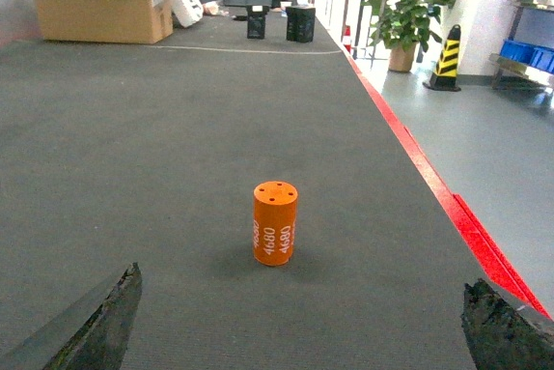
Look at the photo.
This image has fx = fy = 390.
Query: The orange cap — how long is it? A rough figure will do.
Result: 9 centimeters
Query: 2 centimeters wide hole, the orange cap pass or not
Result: Nope
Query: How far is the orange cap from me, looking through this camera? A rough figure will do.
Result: 38 centimeters
